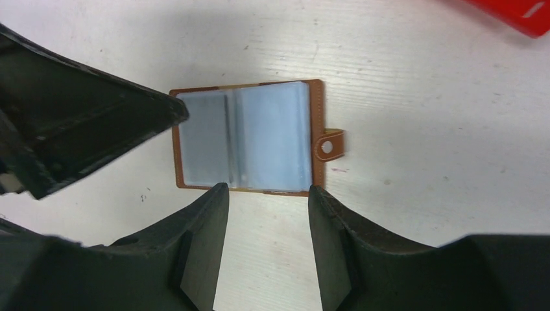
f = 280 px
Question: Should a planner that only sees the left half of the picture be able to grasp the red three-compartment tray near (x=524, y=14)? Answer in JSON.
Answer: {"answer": "no"}

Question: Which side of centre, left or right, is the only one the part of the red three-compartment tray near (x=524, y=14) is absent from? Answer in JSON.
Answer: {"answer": "left"}

